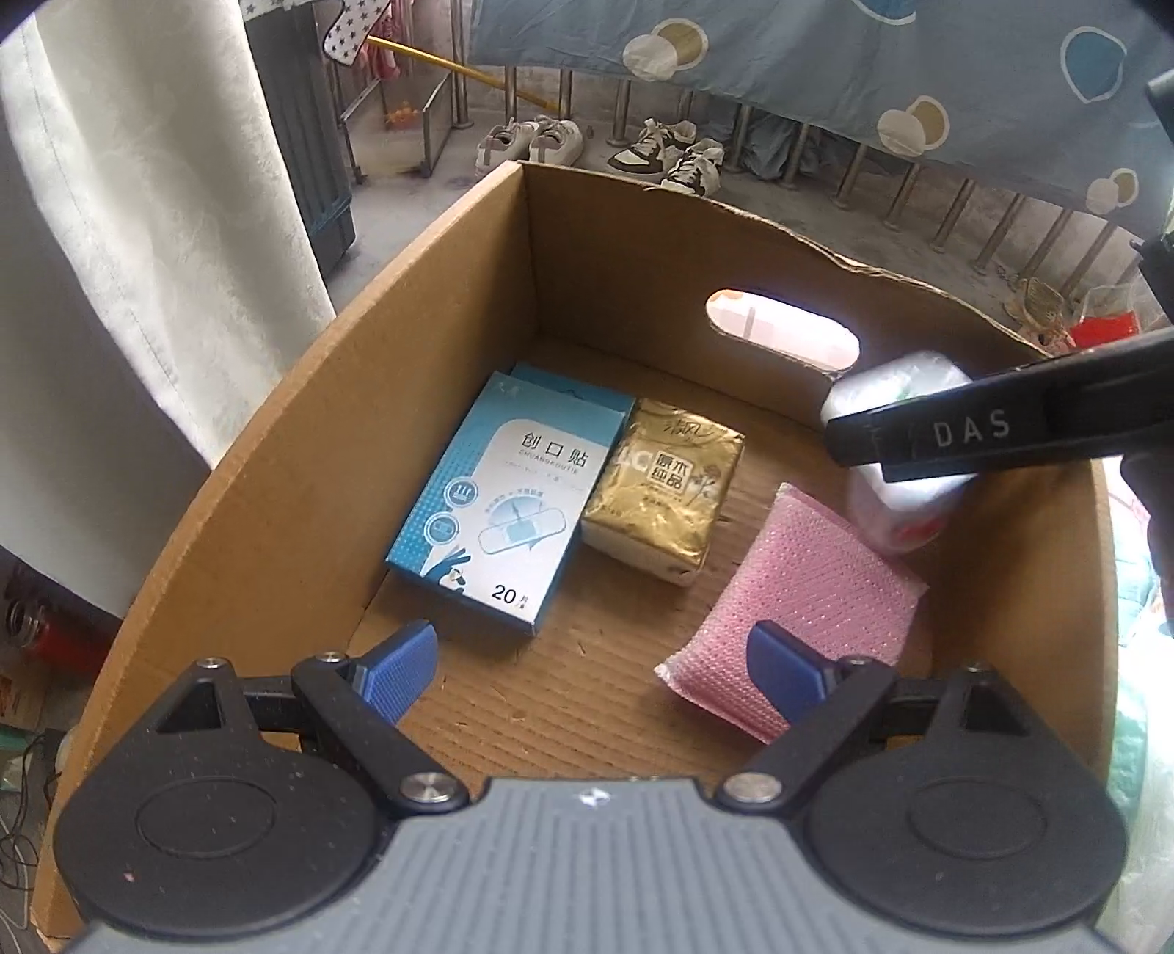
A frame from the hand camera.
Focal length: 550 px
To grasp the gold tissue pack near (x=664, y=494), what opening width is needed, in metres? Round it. 0.05
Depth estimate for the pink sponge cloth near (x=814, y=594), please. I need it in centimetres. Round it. 22
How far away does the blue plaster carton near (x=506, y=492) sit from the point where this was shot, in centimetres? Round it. 24
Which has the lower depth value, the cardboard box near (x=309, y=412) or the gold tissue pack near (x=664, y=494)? cardboard box
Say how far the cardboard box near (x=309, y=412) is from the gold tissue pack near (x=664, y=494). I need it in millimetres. 148
